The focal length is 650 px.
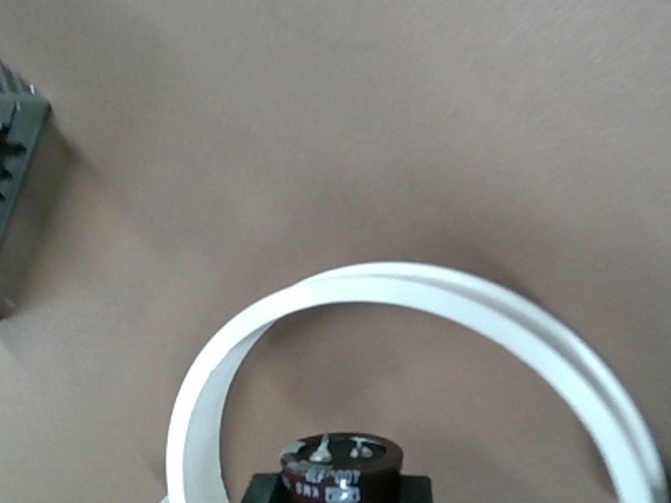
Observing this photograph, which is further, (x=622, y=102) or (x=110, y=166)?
(x=110, y=166)

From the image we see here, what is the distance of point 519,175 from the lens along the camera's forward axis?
181 mm

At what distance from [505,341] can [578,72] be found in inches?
2.93

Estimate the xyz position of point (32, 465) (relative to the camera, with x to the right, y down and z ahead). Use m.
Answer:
(-0.135, 0.096, 0.291)

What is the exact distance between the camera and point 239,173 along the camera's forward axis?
0.715 feet

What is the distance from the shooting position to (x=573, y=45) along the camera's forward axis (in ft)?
0.554

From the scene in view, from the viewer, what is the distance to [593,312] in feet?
0.587

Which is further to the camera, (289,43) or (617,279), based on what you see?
(289,43)

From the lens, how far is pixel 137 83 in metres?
0.227

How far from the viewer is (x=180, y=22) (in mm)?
216

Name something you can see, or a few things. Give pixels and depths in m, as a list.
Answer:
- white clamp (524, 329): 0.171 m

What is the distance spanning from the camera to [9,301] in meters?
0.275

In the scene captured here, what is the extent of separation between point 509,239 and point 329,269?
0.194 ft

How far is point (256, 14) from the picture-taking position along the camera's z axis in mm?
204

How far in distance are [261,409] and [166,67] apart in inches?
4.82

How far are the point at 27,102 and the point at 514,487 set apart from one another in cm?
21.2

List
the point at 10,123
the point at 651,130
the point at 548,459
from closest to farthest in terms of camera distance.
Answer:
the point at 651,130, the point at 548,459, the point at 10,123

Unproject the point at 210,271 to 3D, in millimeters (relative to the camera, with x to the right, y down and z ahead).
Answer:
(-44, 7, 230)
